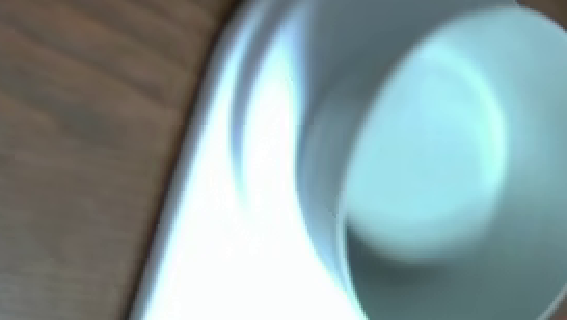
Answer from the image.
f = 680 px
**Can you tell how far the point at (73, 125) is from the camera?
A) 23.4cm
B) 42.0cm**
A

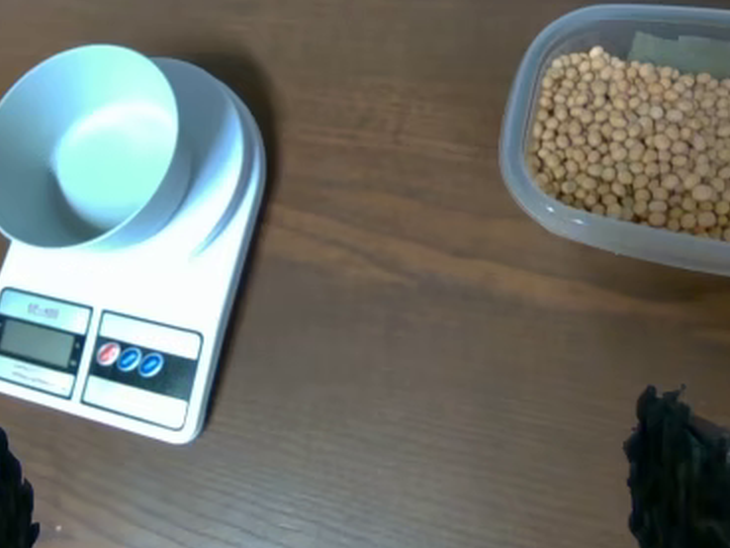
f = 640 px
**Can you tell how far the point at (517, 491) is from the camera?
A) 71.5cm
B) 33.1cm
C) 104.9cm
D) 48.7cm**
B

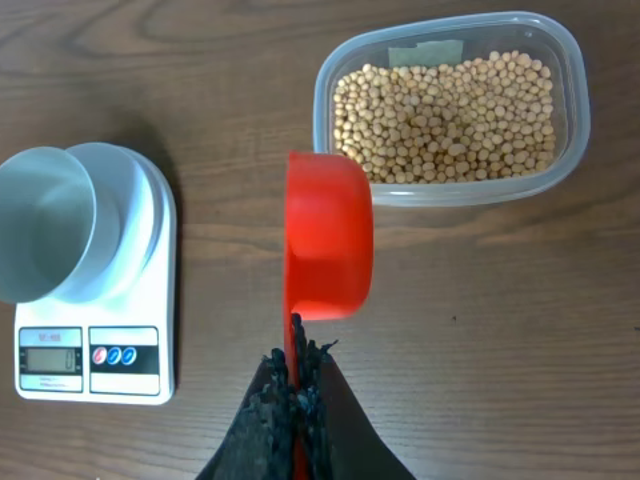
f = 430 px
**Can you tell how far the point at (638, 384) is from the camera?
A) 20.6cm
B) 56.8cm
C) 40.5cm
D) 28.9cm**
D

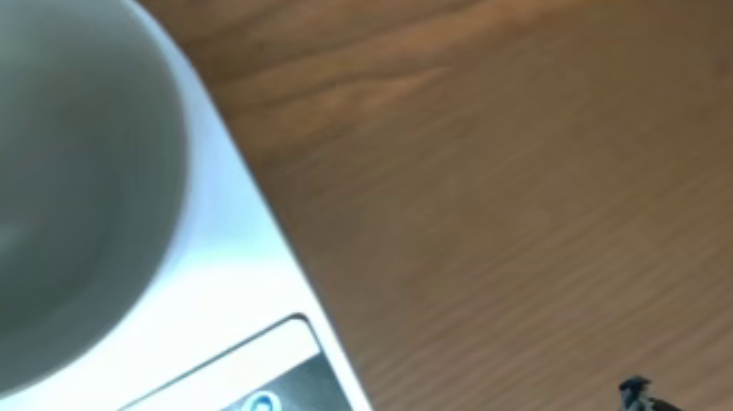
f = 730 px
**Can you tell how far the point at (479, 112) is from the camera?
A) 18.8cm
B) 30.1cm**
B

